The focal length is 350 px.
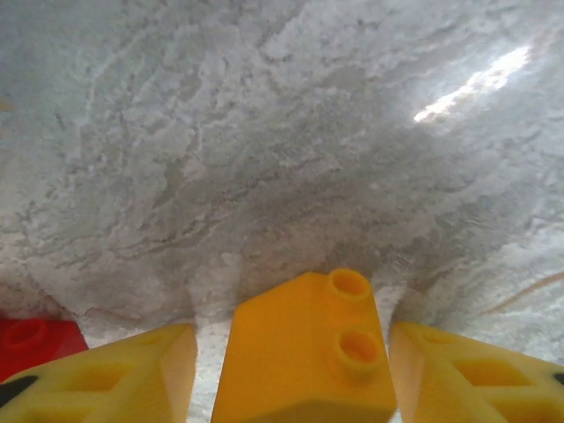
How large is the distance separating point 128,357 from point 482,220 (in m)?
0.080

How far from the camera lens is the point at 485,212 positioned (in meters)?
0.072

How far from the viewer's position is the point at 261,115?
0.209 feet

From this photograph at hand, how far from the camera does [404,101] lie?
2.41 inches

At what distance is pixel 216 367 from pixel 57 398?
0.053m

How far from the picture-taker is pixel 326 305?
0.242 ft

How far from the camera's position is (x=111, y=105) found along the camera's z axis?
0.210 feet

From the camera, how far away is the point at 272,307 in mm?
81

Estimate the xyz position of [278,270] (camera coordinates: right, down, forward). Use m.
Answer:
(-0.002, 0.014, 0.084)

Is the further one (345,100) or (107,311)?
(107,311)

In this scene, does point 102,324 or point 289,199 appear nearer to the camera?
point 289,199

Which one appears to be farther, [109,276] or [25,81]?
[109,276]

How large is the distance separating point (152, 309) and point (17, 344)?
33 mm

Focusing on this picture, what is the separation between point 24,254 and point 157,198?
41mm

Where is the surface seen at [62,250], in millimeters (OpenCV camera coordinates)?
(-55, 9, 83)

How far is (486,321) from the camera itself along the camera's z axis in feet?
0.294

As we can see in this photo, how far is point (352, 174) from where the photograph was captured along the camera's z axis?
0.069m

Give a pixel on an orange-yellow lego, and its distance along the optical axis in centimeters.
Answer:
[303,362], 6.3 centimeters
